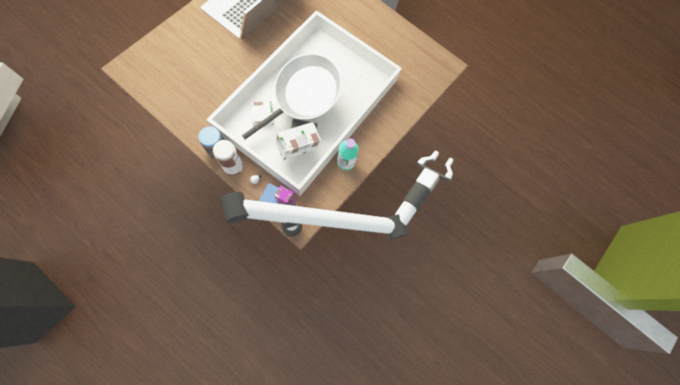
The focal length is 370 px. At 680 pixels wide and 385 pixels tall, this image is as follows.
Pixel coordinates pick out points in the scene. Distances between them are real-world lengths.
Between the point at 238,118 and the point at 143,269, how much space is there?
3.875 feet

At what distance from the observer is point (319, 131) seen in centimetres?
133.4

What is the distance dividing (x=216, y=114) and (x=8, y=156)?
1730mm

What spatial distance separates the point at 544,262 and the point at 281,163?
1657 mm

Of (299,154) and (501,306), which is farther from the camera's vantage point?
(501,306)

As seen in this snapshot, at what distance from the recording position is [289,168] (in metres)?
1.284

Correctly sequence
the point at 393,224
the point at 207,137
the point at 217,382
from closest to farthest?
the point at 393,224
the point at 207,137
the point at 217,382

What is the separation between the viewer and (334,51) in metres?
1.441

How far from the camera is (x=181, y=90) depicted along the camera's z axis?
134.6 centimetres

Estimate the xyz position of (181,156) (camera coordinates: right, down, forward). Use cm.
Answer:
(-94.9, -21.9, 219.0)

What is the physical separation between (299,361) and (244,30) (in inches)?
62.57

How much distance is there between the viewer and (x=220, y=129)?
123.0cm

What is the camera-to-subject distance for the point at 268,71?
4.473ft

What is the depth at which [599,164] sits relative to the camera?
2379 millimetres

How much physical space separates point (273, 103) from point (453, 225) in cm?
135.0

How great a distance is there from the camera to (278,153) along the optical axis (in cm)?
129.7

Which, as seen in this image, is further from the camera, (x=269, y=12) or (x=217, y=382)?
(x=217, y=382)

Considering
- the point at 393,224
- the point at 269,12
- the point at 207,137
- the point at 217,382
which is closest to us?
the point at 393,224

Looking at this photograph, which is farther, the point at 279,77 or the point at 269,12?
the point at 269,12

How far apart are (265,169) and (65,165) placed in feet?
5.199

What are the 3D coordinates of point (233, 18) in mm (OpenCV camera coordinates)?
(-418, -684, 1440)

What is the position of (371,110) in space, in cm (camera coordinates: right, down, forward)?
(11.9, -30.9, 137.6)

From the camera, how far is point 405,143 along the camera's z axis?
2322 mm
